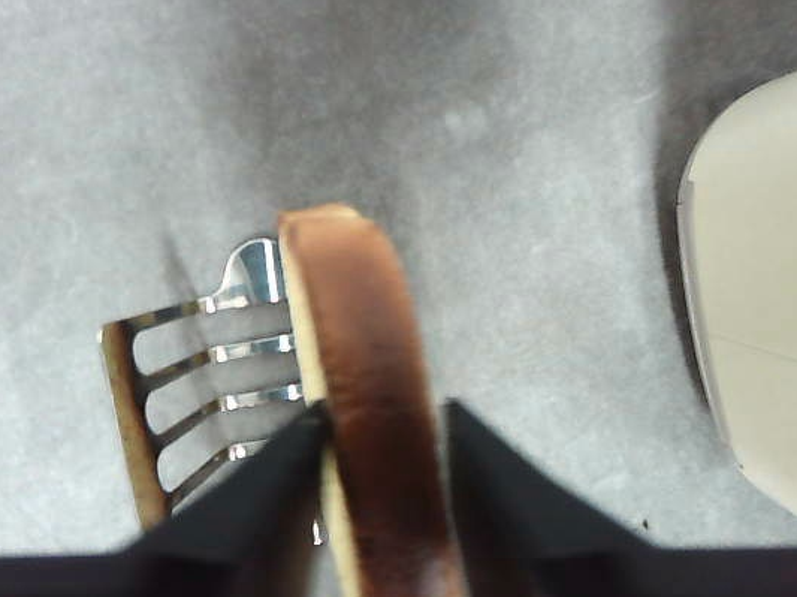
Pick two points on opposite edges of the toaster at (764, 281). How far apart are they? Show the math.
True span: about 13.8 cm
Endpoints: (764, 84), (764, 493)
Span in pixels = 493 - 84 = 409 px
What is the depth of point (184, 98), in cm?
25.6
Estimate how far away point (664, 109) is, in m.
0.252
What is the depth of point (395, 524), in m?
0.107
